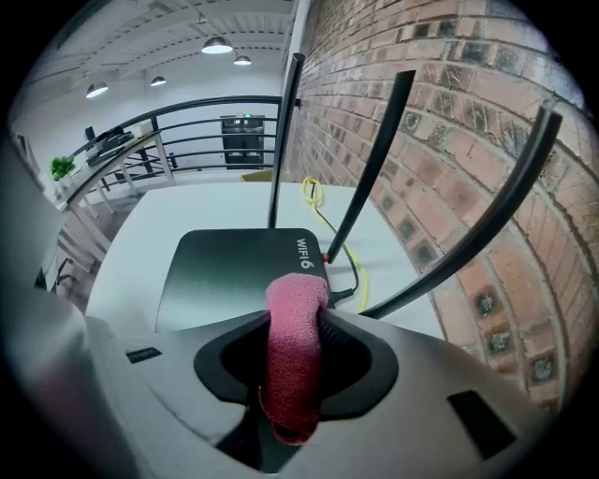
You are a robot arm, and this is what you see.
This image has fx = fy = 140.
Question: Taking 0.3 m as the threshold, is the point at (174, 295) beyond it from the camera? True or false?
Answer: false

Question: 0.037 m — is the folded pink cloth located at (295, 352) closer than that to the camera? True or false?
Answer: false

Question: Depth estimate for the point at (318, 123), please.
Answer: 0.707 m

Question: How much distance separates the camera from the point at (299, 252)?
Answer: 0.164 m

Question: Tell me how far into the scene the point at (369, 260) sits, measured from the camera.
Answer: 0.229 m

